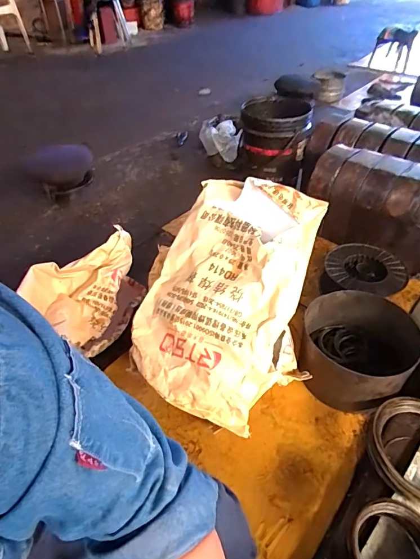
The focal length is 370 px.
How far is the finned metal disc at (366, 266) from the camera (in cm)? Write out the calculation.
Edges: (323, 263), (408, 276)
Actual size ~ 25.8 cm
Size in pixels = sqrt((408 - 323)**2 + (276 - 263)**2) = 86 px
Distance = focal length * actual size / size in pixels = 370 * 25.8 / 86 = 111.0 cm
